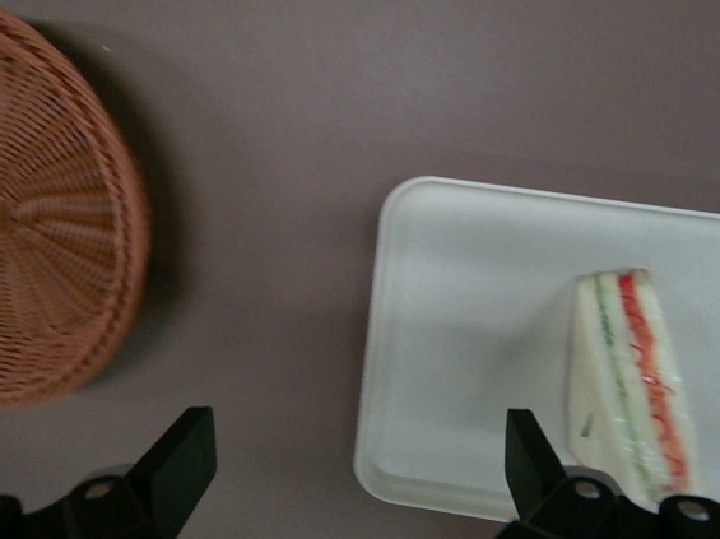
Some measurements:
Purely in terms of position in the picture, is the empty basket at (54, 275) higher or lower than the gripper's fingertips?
Higher.
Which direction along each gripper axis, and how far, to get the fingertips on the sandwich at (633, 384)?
Right 0.156 m, down 0.049 m, forward 0.132 m.
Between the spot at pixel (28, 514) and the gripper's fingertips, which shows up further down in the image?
The spot at pixel (28, 514).
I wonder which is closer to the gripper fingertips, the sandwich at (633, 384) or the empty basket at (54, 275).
The sandwich.
